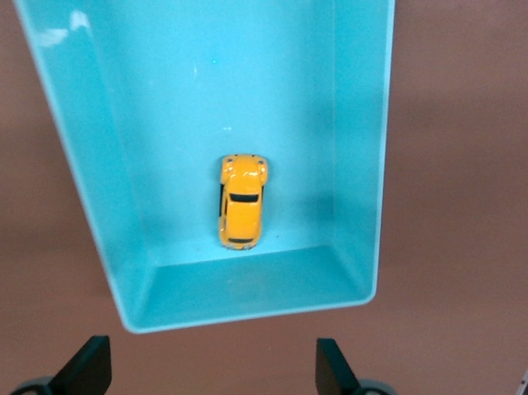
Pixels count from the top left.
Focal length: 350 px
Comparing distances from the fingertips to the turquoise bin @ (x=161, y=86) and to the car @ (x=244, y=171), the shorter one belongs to the car.
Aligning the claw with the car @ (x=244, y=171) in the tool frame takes 17 mm to the right and 85 mm up.
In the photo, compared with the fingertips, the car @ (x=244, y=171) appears higher.
